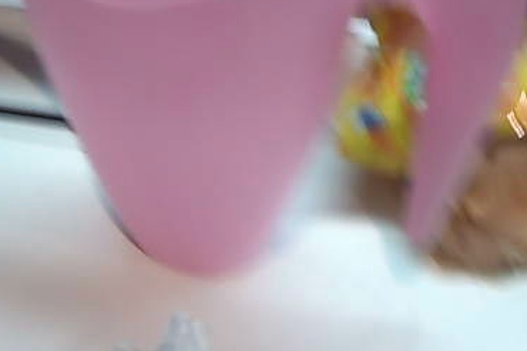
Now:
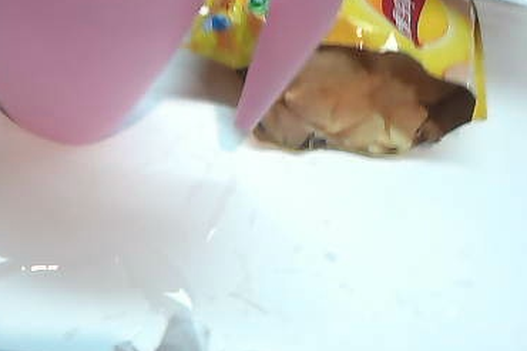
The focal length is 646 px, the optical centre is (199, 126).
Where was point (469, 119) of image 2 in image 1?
out of view
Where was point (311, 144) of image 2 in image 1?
[516, 273]
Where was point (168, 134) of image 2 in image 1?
[325, 263]
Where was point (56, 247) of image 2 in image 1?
out of view
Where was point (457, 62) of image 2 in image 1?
out of view
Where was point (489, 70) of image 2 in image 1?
out of view
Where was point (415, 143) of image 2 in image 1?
out of view
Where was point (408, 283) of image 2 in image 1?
out of view
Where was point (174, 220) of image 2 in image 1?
out of view
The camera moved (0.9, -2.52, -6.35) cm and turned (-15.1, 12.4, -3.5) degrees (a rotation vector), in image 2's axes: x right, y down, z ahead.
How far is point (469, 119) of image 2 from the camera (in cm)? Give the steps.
Same point in image 1: out of view, so can't triangulate
Estimated depth ≈ 43.9 cm
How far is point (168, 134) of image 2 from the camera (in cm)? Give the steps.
Same point in image 1: (325, 263)
Lens distortion: small
Corrected for the turn = (325, 263) rotated by (15.1, -12.4, 3.5) degrees = (179, 92)
Disparity in y = 92 - 134 = -42 px
Pixels from centre = 92 - 126 = -34 px
Depth = (focal length * move down - pixels from centre * move ahead) / disparity = (646 * (-2.52) - (-34) * (-6.35)) / (-42) = (-1627.92 - 215.9) / (-42) = -1843.82 / (-42) = 43.9 cm
